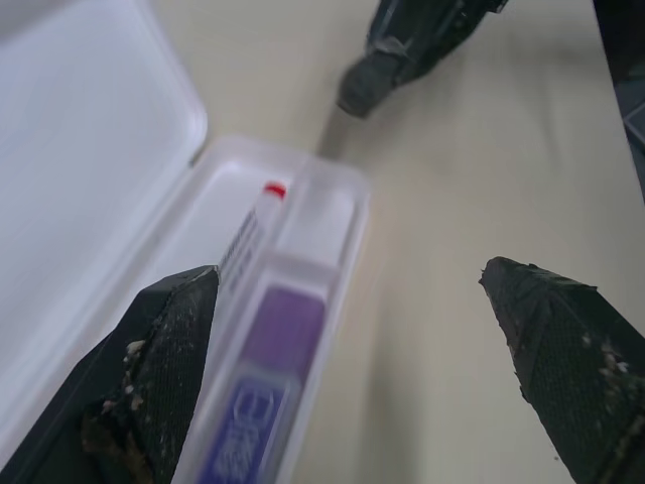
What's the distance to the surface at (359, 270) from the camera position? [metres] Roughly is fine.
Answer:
0.18 m or so.
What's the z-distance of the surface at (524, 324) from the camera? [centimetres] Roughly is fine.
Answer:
About 8 cm.
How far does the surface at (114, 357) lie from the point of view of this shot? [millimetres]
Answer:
Looks like 62 mm.
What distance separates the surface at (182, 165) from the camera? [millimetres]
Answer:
It's roughly 203 mm from the lens.
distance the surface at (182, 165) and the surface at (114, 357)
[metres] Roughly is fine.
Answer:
~0.16 m
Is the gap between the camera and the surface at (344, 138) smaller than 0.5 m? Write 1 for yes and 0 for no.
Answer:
1
